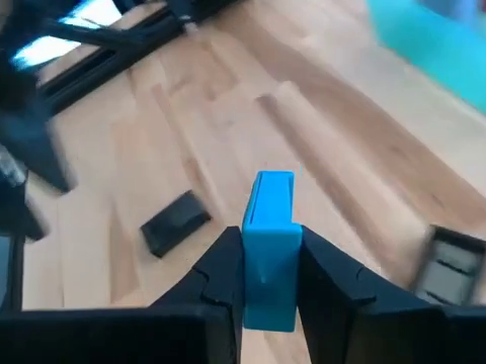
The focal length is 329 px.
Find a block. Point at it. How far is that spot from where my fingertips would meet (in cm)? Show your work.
Where the fingertips would meet: pixel (273, 238), depth ≈ 10.9 cm
Block: pixel (271, 206), depth ≈ 10.2 cm
Forward = object depth − fingertip depth = 10.2 − 10.9 = -0.7 cm
Right of the fingertips ≈ -0.1 cm
Down from the fingertips ≈ -1.1 cm
Straight-line distance = √(forward² + right² + down²) = √((-0.7)² + (-0.1)² + (-1.1)²) = 1.3 cm
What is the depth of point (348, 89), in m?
0.326
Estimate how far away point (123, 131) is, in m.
0.427
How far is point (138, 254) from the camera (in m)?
0.314
